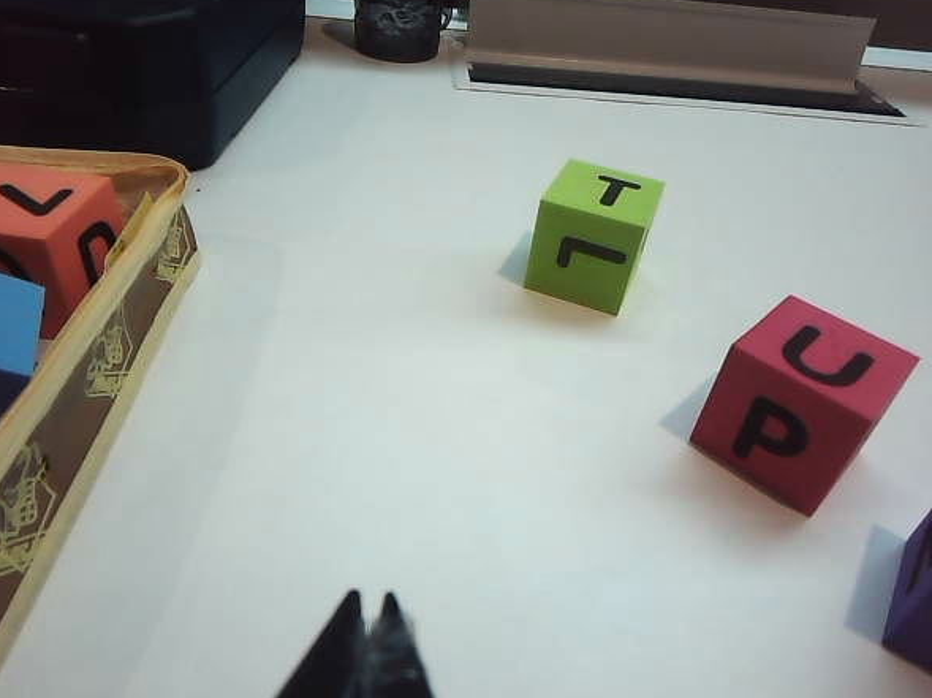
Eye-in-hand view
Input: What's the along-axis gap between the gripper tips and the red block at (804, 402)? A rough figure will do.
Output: 0.14 metres
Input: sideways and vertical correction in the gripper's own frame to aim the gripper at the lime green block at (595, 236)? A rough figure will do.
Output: 0.08 metres right, then 0.04 metres down
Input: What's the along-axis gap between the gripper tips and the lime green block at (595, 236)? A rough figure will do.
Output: 0.25 metres
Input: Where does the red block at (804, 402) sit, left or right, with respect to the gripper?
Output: Right
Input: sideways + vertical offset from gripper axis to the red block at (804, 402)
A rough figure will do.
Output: 0.13 metres right, then 0.06 metres down
